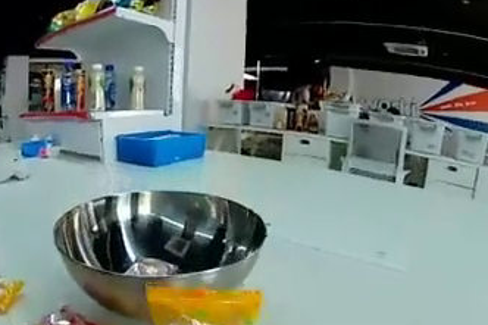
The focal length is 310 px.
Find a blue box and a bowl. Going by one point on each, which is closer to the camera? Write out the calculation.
Blue box: at (153, 149), depth ≈ 93.0 cm
Bowl: at (205, 234), depth ≈ 33.6 cm
Comparison: 33.6 < 93.0
Closer: bowl
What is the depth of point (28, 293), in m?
0.296
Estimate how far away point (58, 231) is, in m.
0.261
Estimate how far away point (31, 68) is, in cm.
628.0
